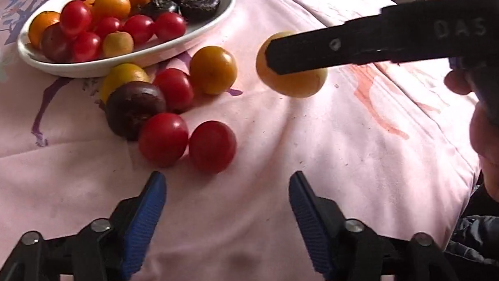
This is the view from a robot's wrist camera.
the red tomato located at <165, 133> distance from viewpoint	14.3 cm
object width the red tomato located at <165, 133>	2.9 cm
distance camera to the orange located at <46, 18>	20.2 cm
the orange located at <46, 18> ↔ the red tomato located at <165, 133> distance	20.0 cm
